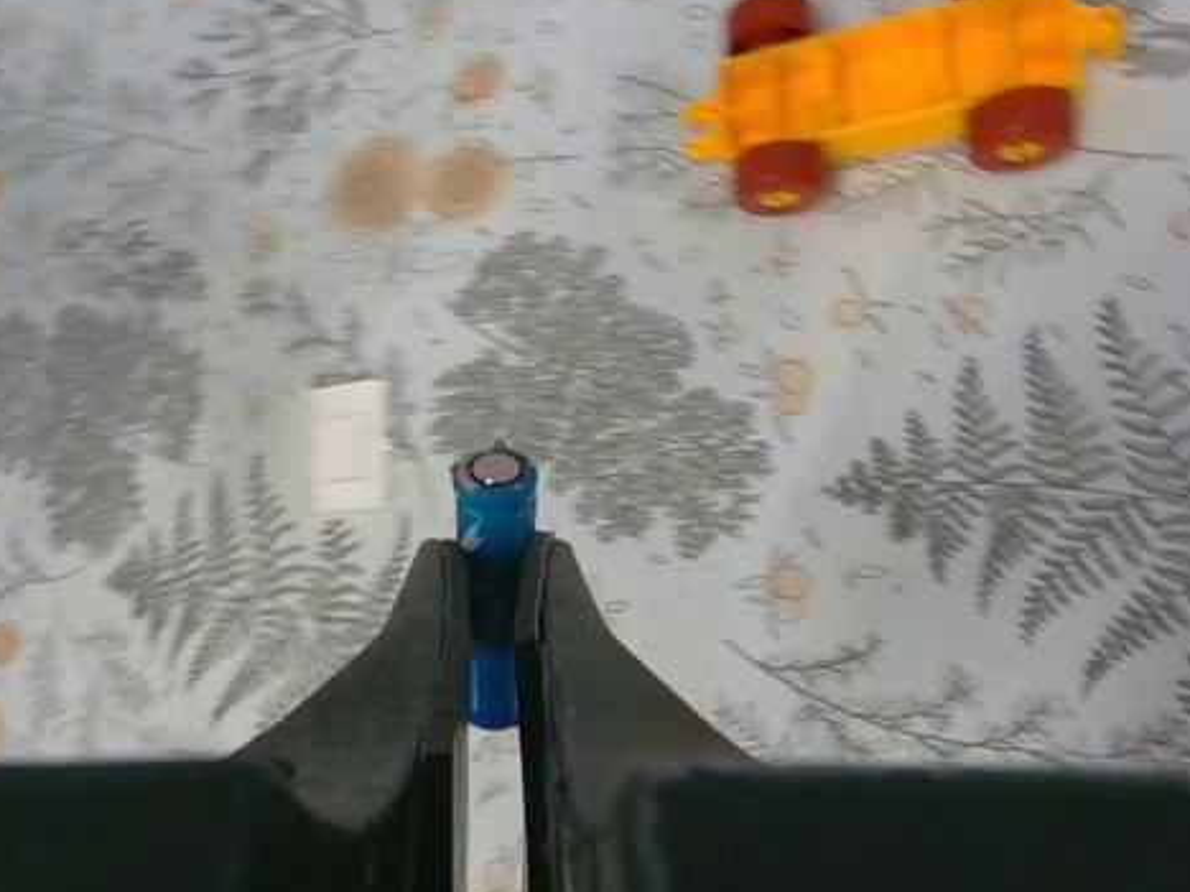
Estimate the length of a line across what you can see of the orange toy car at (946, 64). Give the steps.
Actual span ≈ 12.1 cm
Opposite edges: (689, 138), (1122, 14)
Span in the image = √((1122 − 689)² + (138 − 14)²) = 450 px
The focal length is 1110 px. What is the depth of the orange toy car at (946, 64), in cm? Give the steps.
Depth = focal length × actual span ÷ span in the image = 1110 × 12.1 ÷ 450 = 29.8 cm
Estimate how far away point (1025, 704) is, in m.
0.28
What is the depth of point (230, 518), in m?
0.42
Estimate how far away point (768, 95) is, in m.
0.32
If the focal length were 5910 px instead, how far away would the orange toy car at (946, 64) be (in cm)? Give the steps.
Depth = focal length × actual span ÷ span in the image = 5910 × 12.1 ÷ 450 = 158.9 cm
